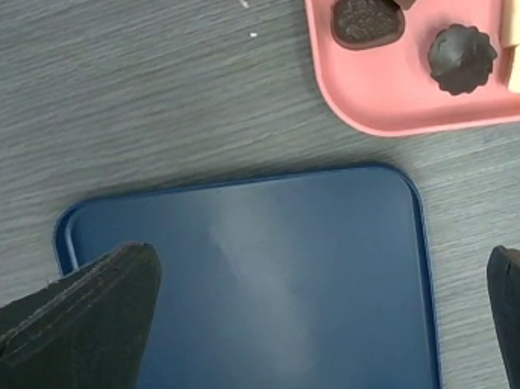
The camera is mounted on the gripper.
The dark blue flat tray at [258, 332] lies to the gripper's left.
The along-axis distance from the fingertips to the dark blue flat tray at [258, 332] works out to 6.0 centimeters.
